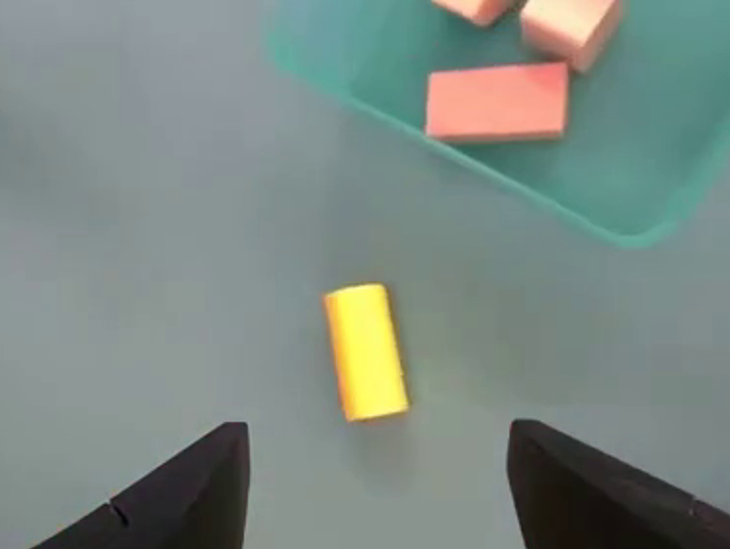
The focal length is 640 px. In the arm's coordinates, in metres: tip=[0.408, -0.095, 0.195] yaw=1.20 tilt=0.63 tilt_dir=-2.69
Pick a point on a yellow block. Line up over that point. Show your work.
Yellow block: at (358, 305)
Where the gripper would land: (565, 413)
Error right in the picture ≈ -0.087 m
Error up in the picture ≈ 0.049 m
Picture right, in the arm's axes = (cos(yaw), sin(yaw)) = (cos(1.20), sin(1.20)) = (0.362, 0.932)
Picture up, in the arm's axes = (-sin(yaw), cos(yaw)) = (-0.932, 0.362)
Move = error right * picture right + error up * picture up = -0.087 * (0.362, 0.932) + 0.049 * (-0.932, 0.362) = (-0.077, -0.063) m
Goal = tip + move = (0.408, -0.095) + (-0.077, -0.063) = (0.331, -0.158) m
Length of the move = sqrt((-0.077)^2 + (-0.063)^2) = 0.099 m
Lined up to begin with (within 0.02 m)? 0.099 >= 0.02, so no
